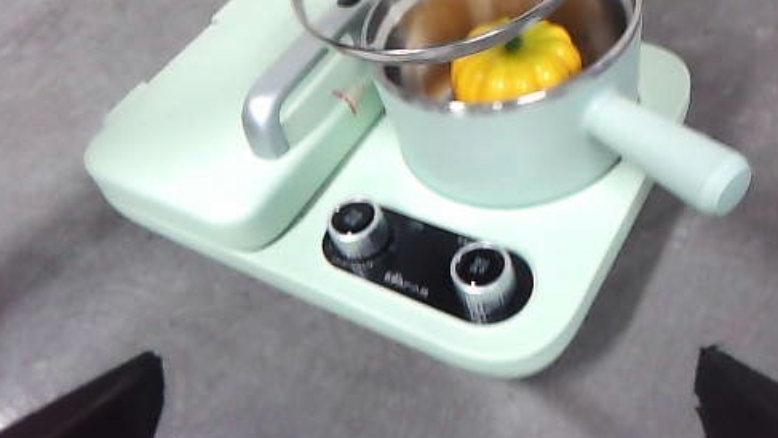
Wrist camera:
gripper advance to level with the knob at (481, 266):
24 centimeters.
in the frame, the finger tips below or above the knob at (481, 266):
Below.
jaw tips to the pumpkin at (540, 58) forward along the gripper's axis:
33 centimeters.
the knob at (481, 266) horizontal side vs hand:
Right.
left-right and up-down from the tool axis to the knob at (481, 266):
3 centimeters right, 10 centimeters down.
